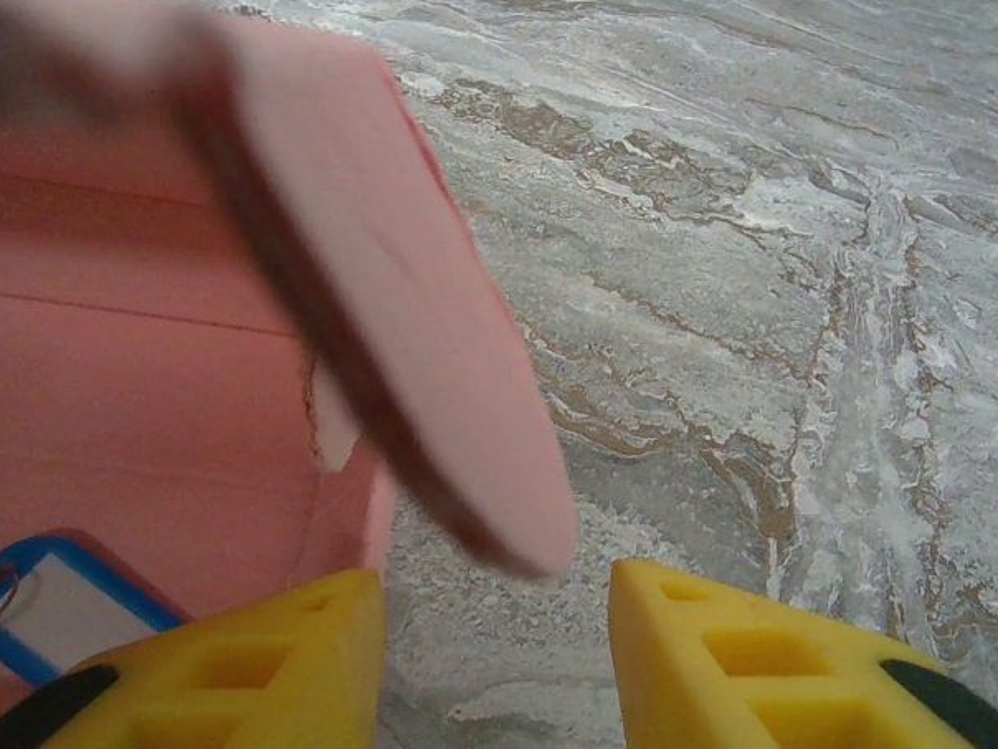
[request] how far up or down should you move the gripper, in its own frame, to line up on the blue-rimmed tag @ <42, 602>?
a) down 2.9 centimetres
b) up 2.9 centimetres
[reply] a)
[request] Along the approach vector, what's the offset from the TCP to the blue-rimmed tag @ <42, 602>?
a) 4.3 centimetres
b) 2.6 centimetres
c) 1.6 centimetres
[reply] b)
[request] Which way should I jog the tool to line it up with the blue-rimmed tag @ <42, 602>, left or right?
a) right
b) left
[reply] b)
